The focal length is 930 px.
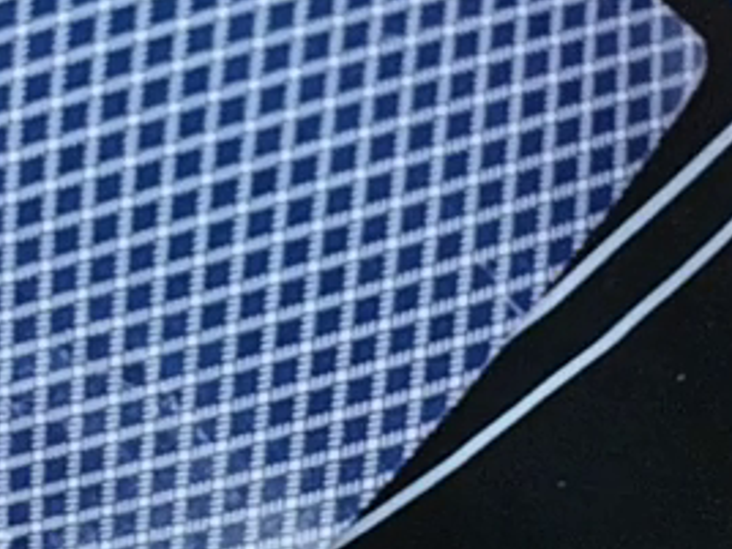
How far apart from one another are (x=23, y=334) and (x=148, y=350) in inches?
0.47

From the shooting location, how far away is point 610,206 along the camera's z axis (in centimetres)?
9.1

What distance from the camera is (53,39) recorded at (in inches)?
3.03

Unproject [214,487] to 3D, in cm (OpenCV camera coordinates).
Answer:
(-1.5, 2.1, 9.0)

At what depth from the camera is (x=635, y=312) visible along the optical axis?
0.307 feet

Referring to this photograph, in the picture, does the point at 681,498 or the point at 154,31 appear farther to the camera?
the point at 681,498

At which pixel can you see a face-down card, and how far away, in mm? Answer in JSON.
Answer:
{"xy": [208, 217], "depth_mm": 83}

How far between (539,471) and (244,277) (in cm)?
3.7

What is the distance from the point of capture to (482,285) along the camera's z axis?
0.090m

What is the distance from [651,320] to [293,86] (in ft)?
0.145

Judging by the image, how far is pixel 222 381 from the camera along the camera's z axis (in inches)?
3.43

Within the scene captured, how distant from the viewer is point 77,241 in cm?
8.2

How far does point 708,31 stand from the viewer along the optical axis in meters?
0.089

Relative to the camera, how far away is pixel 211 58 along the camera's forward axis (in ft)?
0.261

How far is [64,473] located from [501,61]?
58 mm

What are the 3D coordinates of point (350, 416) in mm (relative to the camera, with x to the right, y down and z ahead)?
(-1, 14, 90)
